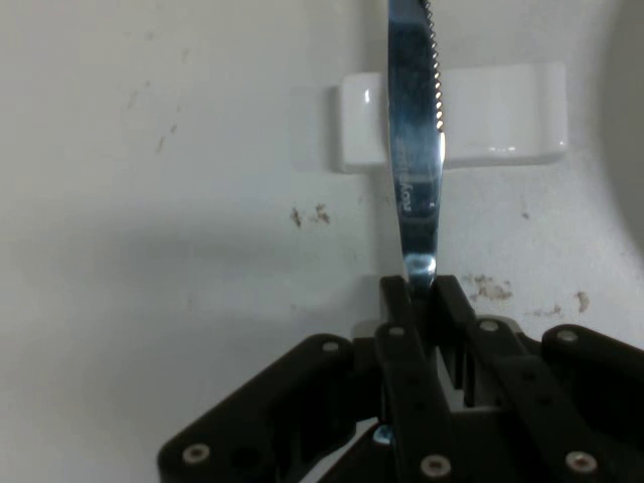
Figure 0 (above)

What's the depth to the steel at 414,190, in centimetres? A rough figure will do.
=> ~20 cm
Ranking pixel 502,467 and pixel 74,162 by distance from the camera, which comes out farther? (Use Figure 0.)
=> Pixel 74,162
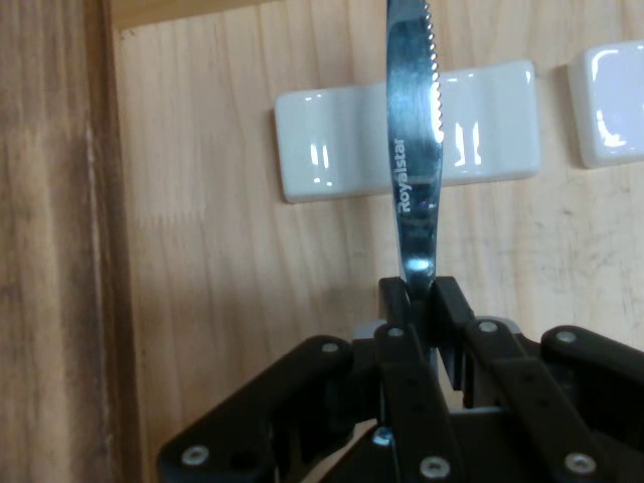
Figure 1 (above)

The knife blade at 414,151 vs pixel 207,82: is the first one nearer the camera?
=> Yep
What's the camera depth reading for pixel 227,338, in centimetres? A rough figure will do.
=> ~26 cm
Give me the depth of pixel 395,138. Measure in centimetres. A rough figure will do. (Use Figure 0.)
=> ~20 cm
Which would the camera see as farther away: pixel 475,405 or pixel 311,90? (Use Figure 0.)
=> Pixel 311,90
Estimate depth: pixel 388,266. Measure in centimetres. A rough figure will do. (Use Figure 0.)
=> ~22 cm
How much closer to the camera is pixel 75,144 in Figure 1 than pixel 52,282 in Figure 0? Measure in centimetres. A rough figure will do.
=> 6 cm
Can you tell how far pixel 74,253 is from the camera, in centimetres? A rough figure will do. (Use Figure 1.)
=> ~16 cm
